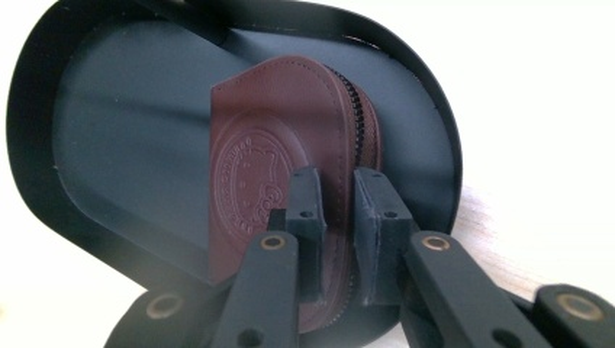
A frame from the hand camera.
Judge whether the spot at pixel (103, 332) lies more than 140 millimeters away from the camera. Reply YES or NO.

YES

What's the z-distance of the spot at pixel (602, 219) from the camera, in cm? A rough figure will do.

About 11 centimeters.

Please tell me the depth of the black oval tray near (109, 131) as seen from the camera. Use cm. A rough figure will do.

22 centimeters, roughly.

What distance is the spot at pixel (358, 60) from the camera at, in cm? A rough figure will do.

Somewhere near 15 centimeters.

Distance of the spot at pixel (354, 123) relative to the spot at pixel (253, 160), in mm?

Roughly 51 millimeters.

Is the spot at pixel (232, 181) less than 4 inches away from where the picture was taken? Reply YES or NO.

NO

